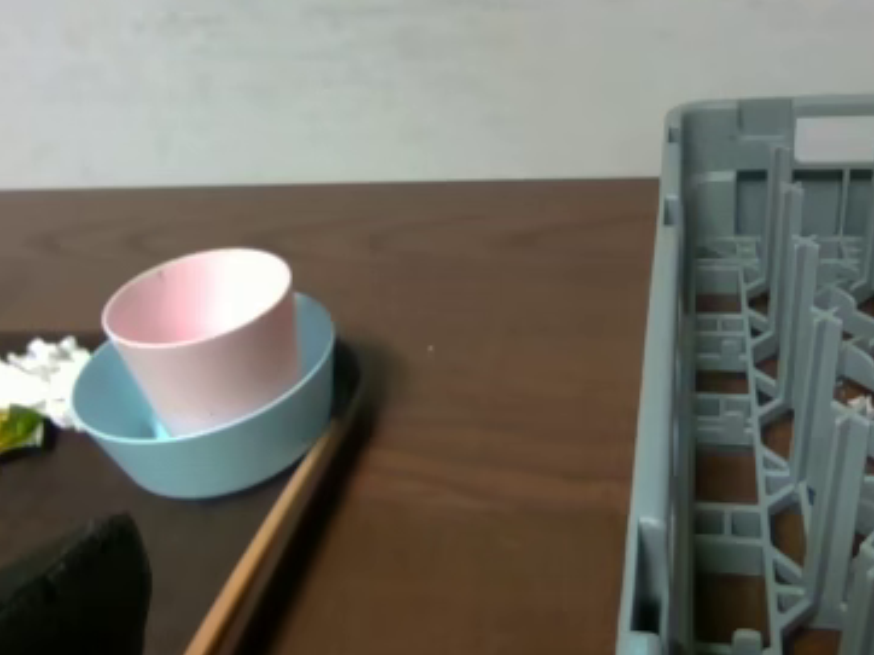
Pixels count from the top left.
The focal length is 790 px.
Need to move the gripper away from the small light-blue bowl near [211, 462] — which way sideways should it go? Right
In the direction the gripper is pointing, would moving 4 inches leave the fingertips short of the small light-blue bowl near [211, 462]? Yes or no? Yes
